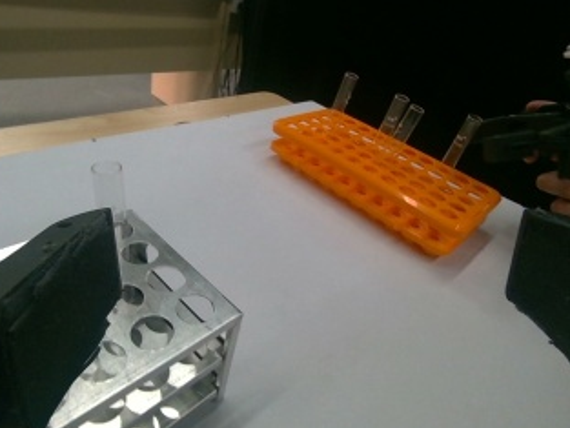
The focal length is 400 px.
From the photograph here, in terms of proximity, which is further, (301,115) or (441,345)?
(301,115)

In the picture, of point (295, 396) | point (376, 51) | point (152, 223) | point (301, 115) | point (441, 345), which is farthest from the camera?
point (376, 51)

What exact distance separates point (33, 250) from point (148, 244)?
0.15 metres

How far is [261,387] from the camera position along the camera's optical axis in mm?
241

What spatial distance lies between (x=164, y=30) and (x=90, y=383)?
1741 mm

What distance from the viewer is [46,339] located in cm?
6.2

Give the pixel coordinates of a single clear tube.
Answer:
(108, 186)

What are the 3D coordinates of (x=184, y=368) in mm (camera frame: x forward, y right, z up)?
(192, -49, -76)

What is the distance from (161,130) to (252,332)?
317 millimetres

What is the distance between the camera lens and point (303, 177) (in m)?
0.47

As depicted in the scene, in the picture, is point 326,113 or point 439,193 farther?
point 326,113

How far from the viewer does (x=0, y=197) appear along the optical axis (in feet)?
1.07

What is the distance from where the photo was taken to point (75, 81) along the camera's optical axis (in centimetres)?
221.1

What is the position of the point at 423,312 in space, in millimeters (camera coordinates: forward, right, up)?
(328, 113, -81)

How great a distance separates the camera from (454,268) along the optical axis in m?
0.39

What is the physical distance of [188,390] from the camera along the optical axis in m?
0.21

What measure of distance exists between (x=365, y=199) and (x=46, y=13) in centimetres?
142.6

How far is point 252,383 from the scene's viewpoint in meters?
0.24
